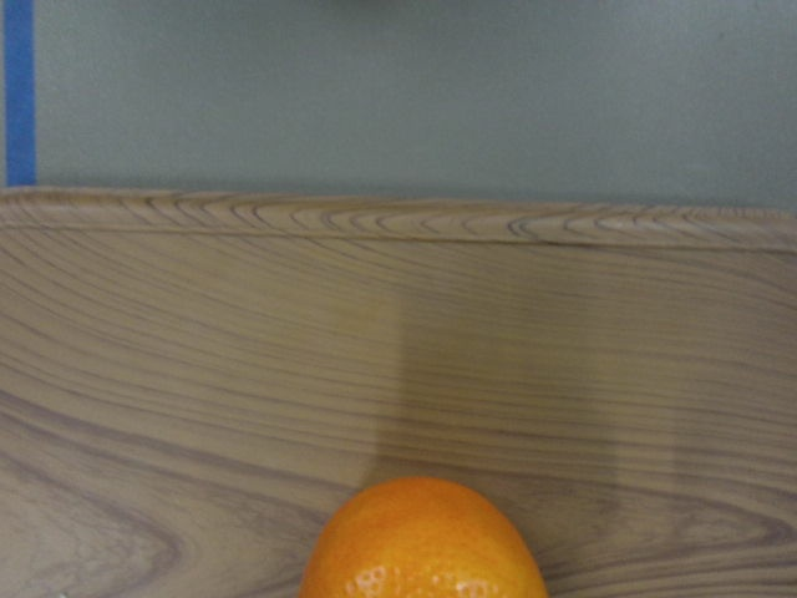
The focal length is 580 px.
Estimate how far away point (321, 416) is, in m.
0.184
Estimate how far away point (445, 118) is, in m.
0.193
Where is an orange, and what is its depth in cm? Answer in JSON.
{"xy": [414, 536], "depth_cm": 14.6}
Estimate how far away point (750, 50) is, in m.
0.193
